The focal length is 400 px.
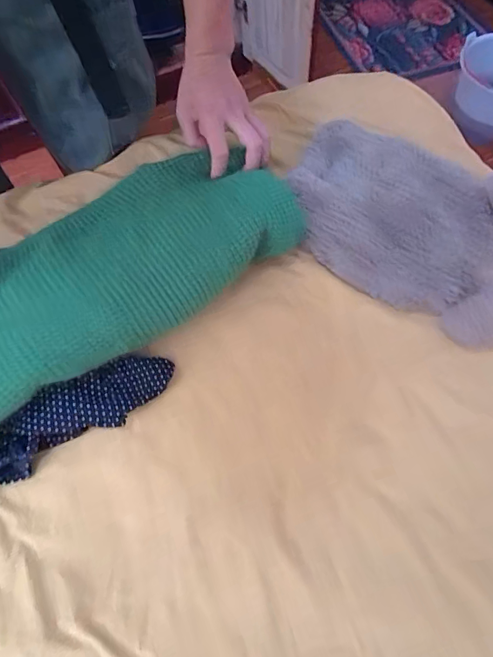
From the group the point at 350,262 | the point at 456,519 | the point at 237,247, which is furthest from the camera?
the point at 237,247

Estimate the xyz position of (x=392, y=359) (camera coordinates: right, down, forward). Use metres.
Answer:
(0.159, 0.032, 0.432)

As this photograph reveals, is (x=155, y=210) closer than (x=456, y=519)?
No

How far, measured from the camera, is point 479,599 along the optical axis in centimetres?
34.9

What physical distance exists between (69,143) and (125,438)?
0.415 meters

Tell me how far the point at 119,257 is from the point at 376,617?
0.456 metres

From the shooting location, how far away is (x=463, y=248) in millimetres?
436

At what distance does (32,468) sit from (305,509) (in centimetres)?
27.4

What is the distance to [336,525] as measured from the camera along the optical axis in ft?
1.250

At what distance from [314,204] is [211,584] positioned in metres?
0.400

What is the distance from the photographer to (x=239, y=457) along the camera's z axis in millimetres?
411

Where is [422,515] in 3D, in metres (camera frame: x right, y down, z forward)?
(0.164, 0.172, 0.378)

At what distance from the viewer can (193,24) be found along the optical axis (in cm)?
42.9

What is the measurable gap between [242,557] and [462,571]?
19.4 centimetres

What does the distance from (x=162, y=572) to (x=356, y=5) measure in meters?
1.905

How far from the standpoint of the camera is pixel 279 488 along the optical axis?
15.64 inches

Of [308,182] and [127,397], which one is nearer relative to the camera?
[127,397]

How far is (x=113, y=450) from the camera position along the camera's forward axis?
41.3cm

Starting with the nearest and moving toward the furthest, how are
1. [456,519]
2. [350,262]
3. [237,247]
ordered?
1. [456,519]
2. [350,262]
3. [237,247]

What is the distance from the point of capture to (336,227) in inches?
17.82

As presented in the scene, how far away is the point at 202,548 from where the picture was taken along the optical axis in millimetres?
382

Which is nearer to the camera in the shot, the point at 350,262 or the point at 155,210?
the point at 350,262

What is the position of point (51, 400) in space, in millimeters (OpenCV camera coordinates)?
(-191, 69, 397)
